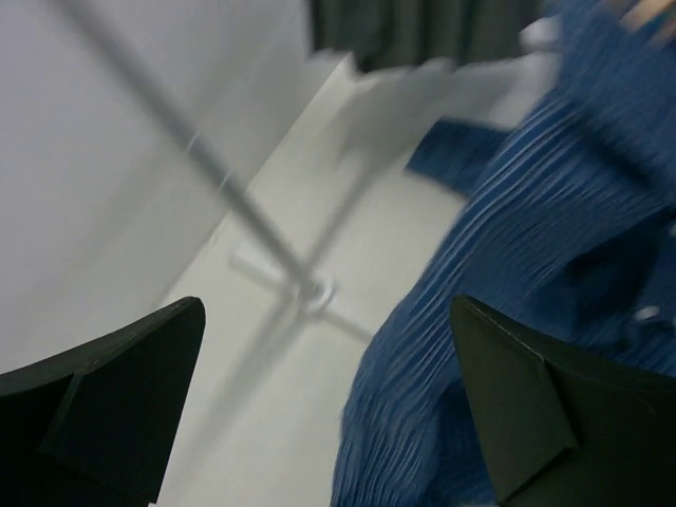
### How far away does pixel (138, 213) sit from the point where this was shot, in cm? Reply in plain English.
Pixel (138, 213) has a depth from the camera of 61.1 centimetres.

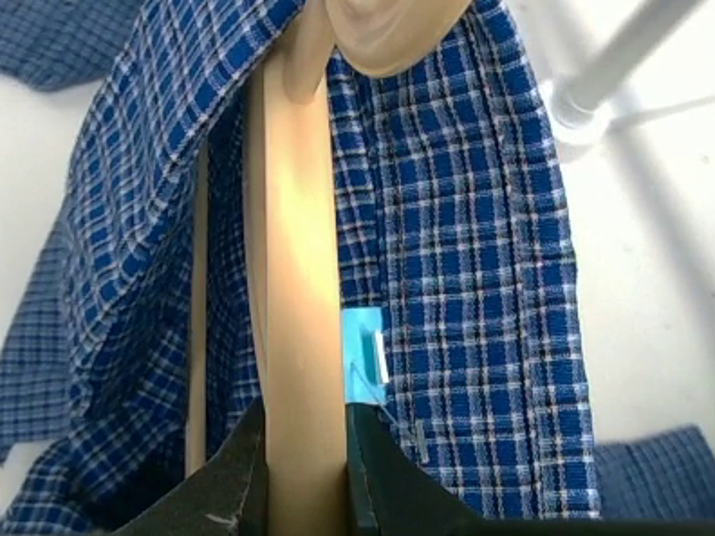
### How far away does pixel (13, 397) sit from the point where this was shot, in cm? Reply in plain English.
Pixel (13, 397) has a depth from the camera of 39.4 centimetres.

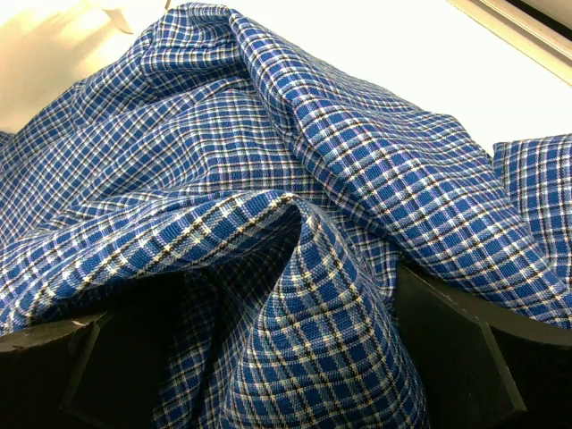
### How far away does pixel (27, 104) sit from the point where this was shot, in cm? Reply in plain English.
Pixel (27, 104) has a depth from the camera of 33.3 centimetres.

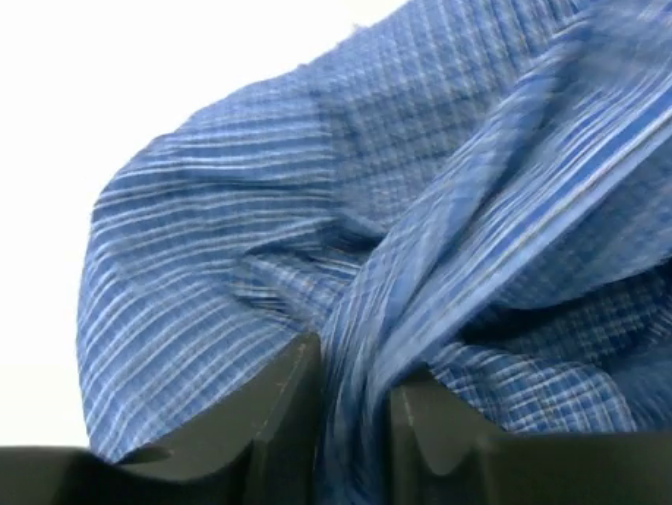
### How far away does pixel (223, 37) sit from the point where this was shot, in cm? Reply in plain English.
Pixel (223, 37) has a depth from the camera of 36.0 centimetres.

